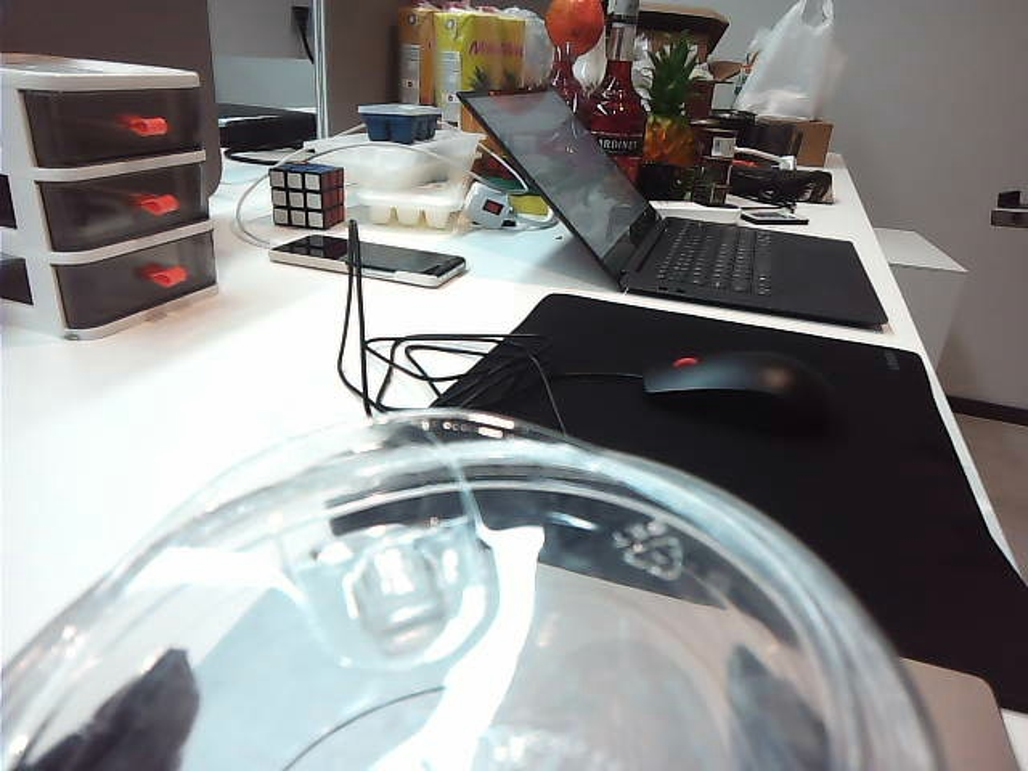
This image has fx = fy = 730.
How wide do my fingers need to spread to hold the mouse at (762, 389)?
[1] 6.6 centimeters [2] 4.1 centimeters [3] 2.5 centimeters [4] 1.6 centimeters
[2]
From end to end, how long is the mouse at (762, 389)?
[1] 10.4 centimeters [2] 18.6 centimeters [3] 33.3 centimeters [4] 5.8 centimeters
[1]
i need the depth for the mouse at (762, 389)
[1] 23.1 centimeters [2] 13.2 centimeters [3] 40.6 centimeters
[3]
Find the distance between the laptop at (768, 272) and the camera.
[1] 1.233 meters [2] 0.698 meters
[2]
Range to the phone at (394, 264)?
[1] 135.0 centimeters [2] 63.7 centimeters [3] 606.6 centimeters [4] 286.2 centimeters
[2]
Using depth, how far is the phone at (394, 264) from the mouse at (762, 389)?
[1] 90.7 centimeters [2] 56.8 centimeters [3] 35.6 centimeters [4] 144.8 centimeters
[3]
